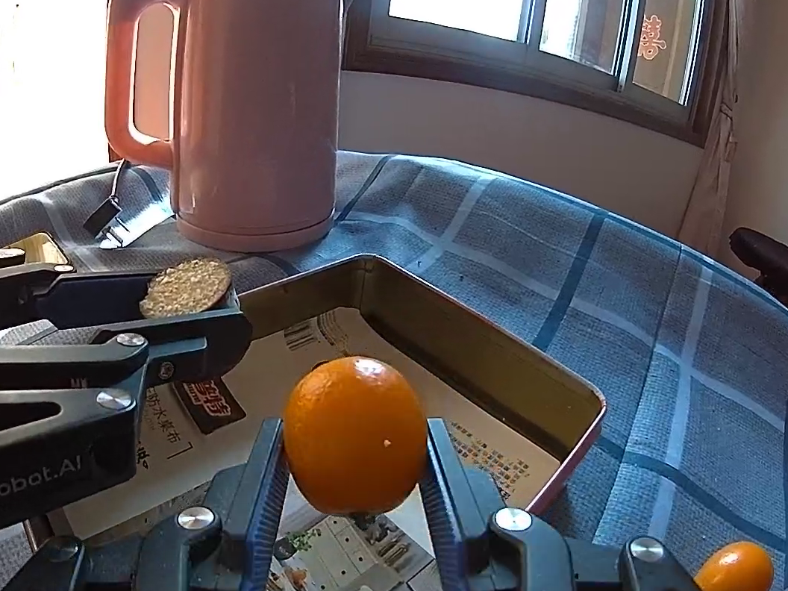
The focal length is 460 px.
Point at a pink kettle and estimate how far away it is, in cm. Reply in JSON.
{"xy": [246, 143], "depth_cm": 30.7}
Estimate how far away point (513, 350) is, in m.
0.20
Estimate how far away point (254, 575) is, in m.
0.07
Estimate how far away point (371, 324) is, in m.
0.26
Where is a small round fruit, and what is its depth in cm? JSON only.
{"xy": [354, 423], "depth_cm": 9.7}
